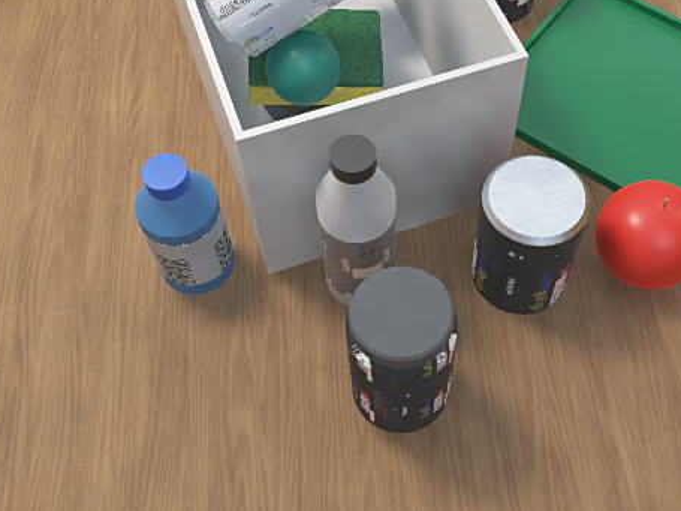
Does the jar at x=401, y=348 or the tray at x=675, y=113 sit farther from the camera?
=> the tray
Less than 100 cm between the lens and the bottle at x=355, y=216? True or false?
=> true
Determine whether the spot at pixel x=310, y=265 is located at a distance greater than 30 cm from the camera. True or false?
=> true
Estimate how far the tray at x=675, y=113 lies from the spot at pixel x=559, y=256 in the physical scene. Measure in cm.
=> about 25 cm
